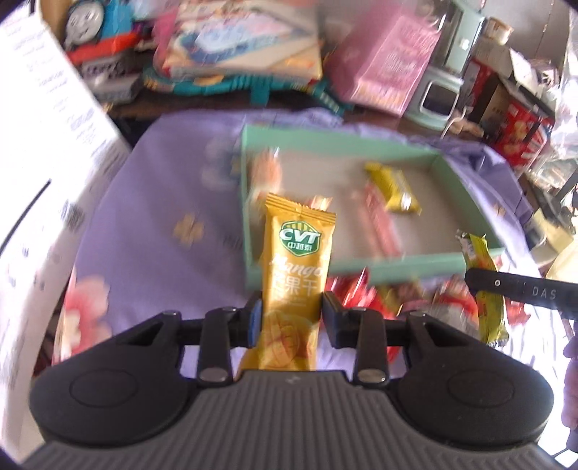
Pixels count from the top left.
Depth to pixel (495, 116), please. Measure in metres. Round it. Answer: about 0.73m
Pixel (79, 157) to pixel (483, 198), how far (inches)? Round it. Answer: about 33in
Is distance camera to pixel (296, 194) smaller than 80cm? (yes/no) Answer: yes
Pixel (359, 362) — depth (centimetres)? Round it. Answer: about 7cm
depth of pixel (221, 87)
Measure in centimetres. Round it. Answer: about 46cm
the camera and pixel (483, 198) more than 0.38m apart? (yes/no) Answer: yes
